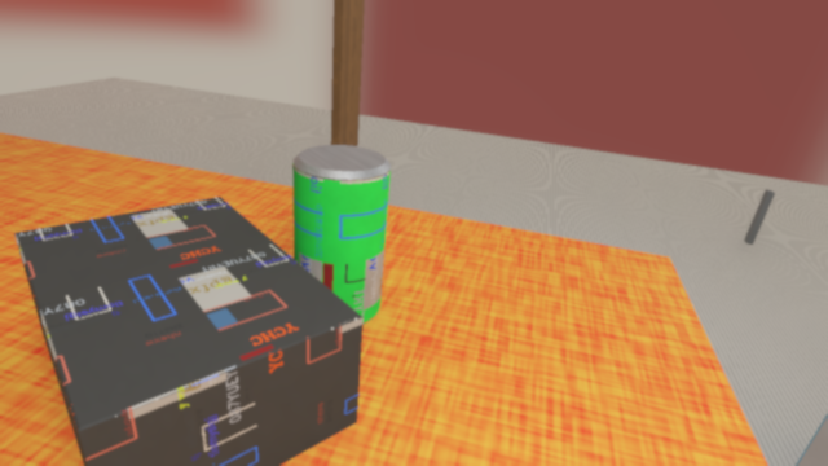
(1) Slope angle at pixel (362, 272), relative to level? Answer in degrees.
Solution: Around 90°
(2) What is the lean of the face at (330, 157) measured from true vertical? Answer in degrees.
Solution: Around 90°
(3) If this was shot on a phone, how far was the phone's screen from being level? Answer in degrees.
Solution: Around 64°
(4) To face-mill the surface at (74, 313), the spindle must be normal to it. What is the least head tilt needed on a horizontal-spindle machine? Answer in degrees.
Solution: Around 90°
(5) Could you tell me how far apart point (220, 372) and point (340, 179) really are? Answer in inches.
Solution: Around 5.5 inches
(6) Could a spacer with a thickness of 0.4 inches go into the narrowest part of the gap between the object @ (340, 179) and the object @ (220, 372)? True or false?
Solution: True
